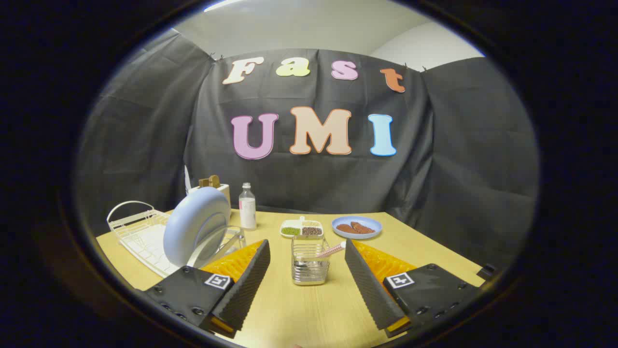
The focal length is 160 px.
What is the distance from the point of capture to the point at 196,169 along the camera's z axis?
34.42 inches

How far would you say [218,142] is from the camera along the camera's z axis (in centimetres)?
85.7

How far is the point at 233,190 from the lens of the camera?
909mm

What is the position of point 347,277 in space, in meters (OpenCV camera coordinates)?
(0.082, 0.254, 0.292)

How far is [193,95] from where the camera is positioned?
763 mm

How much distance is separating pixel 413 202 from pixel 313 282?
2.988ft

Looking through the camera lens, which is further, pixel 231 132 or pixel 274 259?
pixel 231 132

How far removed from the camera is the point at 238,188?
0.910 meters

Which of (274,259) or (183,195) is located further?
(183,195)

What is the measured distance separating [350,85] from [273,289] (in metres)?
1.191

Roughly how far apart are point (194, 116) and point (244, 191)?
90.2 cm

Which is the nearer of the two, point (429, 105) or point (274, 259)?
point (274, 259)

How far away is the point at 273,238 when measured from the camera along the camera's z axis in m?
0.495

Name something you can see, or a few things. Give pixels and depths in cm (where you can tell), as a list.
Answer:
- clear bottle (247, 207)
- white toaster-like box (225, 191)
- wooden table (309, 309)
- small wire basket (310, 261)
- pale blue plate (196, 224): 17.9 cm
- pinkish handle (330, 250): 23.5 cm

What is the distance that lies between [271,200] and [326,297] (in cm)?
77.1

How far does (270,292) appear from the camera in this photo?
22.9cm

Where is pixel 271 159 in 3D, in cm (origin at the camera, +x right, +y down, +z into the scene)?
(-23.9, -14.3, 89.8)

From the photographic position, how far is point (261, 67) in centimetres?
80.4
